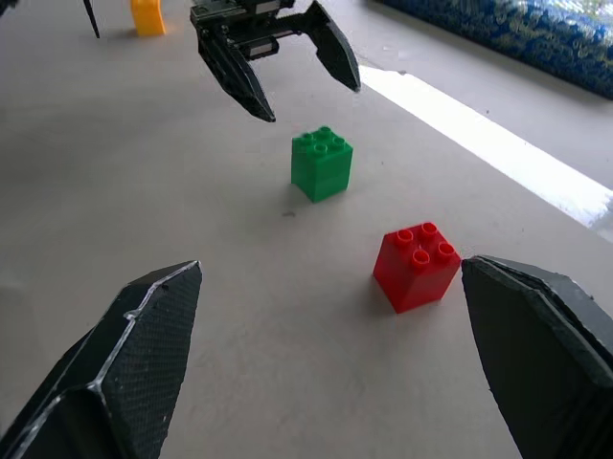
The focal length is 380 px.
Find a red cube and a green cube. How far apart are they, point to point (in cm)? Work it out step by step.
Red cube: pixel (418, 263), depth ≈ 19.0 cm
Green cube: pixel (322, 155), depth ≈ 24.9 cm
Gap across the image ≈ 8.0 cm
Depth gap = 24.9 - 19.0 = 5.9 cm
Distance = sqrt(gap across the image^2 + depth gap^2) = sqrt(8.0^2 + 5.9^2) = 9.9 cm
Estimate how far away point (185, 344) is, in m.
0.089
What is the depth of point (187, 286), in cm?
9.2
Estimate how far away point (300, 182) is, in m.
0.274
